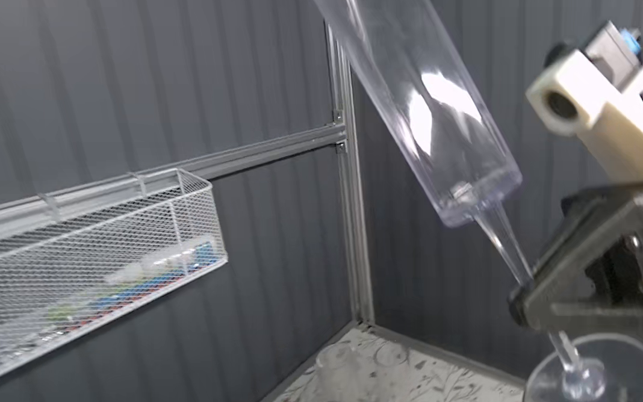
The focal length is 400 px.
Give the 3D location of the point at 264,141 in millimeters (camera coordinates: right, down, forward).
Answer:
(-93, -103, 800)

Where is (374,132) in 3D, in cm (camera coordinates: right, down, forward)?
(12.3, -14.1, 88.3)

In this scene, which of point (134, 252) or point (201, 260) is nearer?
point (134, 252)

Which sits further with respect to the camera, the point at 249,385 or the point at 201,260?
the point at 249,385

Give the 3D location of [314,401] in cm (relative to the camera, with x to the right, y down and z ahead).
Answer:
(-0.3, 36.6, 82.3)

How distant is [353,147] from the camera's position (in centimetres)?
92.7

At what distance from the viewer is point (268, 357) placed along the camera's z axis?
885 mm

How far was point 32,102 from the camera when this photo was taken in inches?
22.36

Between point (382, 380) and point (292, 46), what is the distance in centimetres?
64.8

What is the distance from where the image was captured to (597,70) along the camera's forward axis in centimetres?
16.9

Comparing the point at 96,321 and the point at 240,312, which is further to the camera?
the point at 240,312

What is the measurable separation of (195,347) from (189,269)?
0.735 ft

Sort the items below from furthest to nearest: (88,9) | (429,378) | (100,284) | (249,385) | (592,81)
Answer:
(249,385), (429,378), (88,9), (100,284), (592,81)

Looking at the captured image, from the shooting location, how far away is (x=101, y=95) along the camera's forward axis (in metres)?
0.613

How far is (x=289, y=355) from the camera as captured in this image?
0.926 metres

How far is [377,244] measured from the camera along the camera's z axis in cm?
97.9

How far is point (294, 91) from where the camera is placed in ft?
2.732

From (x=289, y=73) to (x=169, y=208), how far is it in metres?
0.365

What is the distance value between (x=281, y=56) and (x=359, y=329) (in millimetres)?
608

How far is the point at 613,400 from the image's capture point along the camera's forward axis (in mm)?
163

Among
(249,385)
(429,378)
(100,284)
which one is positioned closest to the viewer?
(100,284)

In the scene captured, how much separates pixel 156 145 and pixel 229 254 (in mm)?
213

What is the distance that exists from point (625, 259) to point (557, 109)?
0.080 metres
